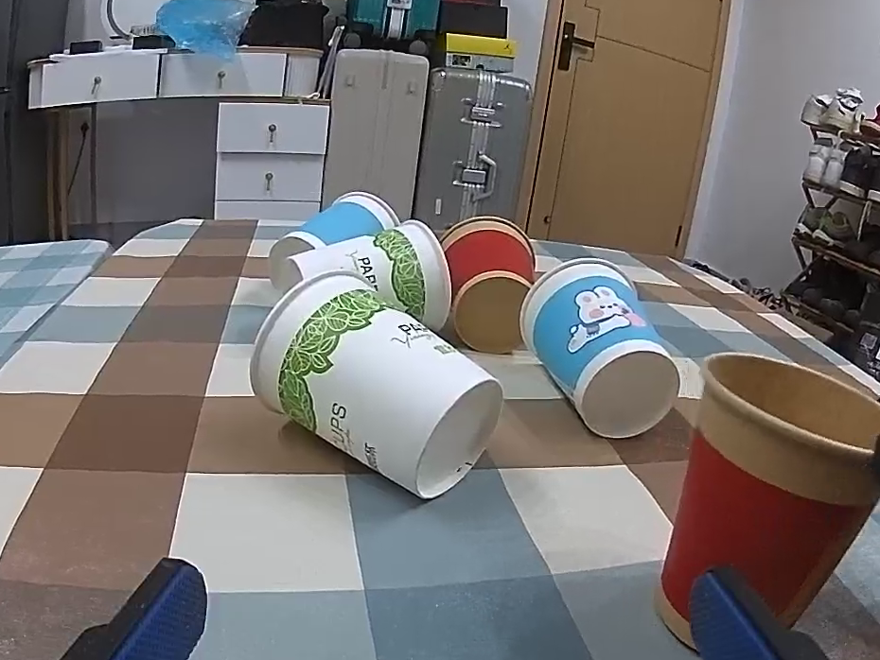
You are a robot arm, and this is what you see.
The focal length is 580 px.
Sweeping the blue rabbit cup at <600, 356> away from the green leaf cup at <378, 390> means moving it which way in the image, left or right? -> right
Does nudging the green leaf cup at <378, 390> toward the left edge of the picture mean closing in on the blue rabbit cup at <600, 356> sideways? -> no
